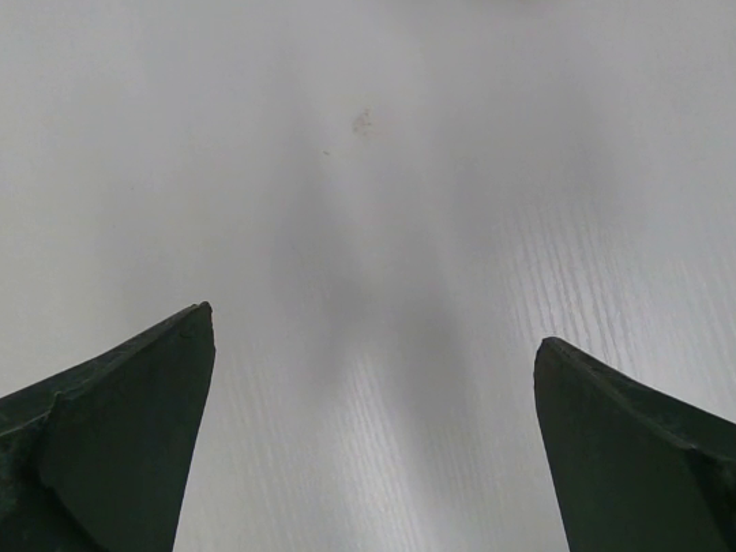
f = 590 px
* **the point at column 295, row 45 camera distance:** 0.275m
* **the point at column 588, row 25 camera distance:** 0.258m
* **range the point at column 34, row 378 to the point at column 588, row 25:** 0.304m
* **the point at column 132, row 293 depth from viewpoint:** 0.279m
